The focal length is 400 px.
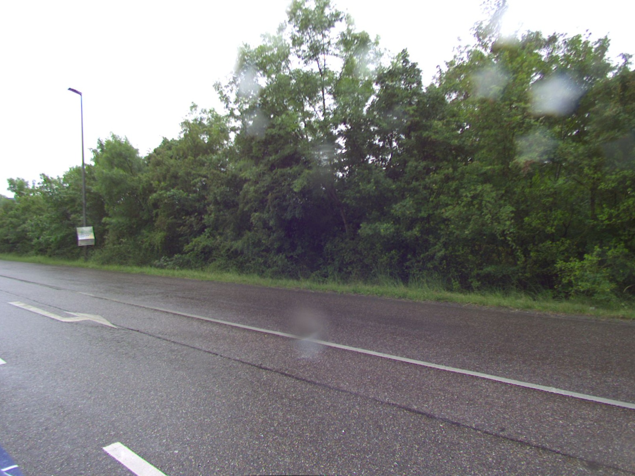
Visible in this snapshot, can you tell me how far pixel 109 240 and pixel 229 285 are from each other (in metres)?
11.3

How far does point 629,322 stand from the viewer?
700 cm

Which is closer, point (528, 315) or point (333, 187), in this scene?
point (528, 315)

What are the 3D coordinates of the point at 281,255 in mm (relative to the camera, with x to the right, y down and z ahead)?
(-1409, 673, 15470)

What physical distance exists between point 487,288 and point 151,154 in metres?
19.9

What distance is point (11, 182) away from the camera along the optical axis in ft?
114

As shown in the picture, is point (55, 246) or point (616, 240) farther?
point (55, 246)

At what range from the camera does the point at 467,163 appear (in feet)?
38.4

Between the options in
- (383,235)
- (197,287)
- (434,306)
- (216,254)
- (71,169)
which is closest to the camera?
(434,306)

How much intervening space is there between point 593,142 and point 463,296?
4743 millimetres

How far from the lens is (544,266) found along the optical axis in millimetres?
9850

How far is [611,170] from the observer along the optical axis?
8257mm

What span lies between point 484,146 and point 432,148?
4.42 feet

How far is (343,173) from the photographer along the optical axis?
43.8ft

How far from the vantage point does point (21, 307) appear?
28.1 feet

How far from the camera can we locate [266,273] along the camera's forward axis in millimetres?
14188

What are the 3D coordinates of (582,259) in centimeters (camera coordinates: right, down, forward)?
(585, 46, 917)

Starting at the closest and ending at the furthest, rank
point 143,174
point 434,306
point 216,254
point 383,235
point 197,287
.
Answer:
1. point 434,306
2. point 383,235
3. point 197,287
4. point 216,254
5. point 143,174

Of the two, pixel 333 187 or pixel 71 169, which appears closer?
pixel 333 187

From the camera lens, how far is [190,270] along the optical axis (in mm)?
17855

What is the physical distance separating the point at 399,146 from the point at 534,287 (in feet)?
16.0

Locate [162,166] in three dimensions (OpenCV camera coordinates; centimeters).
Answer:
(-943, -421, 2352)

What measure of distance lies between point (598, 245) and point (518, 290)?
202 centimetres
